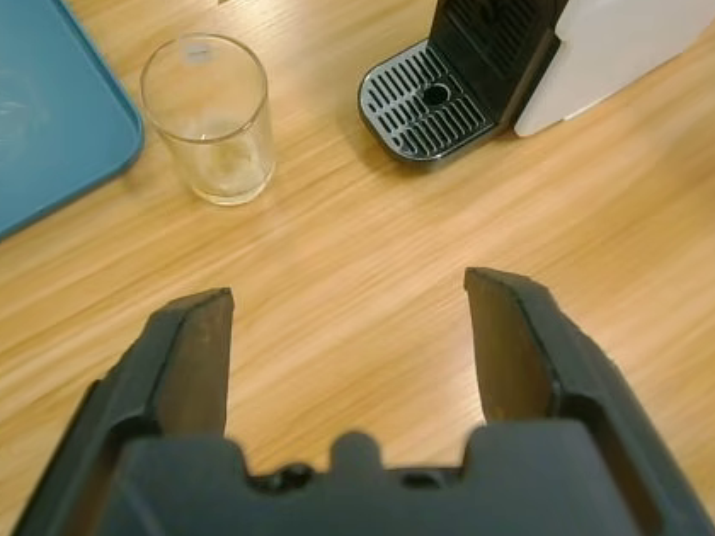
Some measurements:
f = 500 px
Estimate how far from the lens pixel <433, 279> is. Approx. 13.9 inches
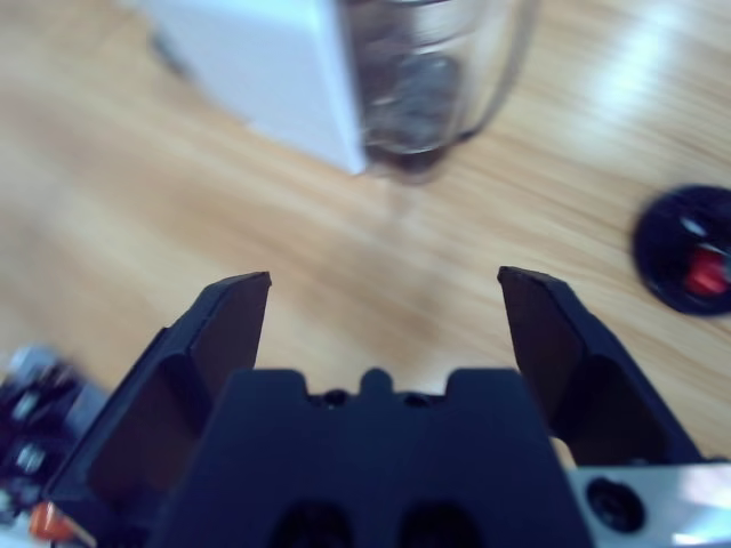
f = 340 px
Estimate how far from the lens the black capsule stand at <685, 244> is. Approx. 10.1 inches
